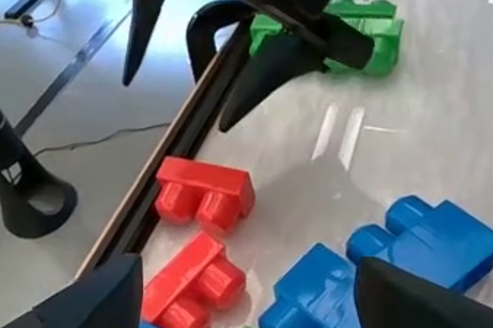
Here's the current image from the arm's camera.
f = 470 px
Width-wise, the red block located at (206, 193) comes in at 4 centimeters.
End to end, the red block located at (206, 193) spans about 6 centimeters.
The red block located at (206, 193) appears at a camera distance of 31 centimeters.
